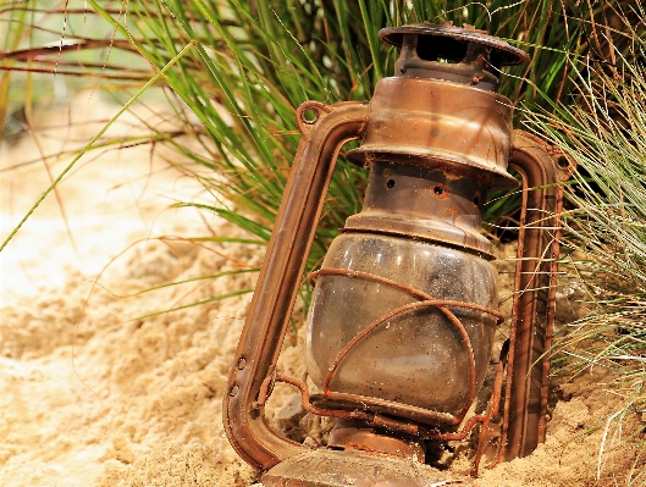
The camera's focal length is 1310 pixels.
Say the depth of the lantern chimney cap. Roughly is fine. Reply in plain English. Maybe 26 inches.
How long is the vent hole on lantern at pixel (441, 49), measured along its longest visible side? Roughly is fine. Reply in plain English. That's around 1 inch.
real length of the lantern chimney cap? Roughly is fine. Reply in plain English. 3 inches or so.
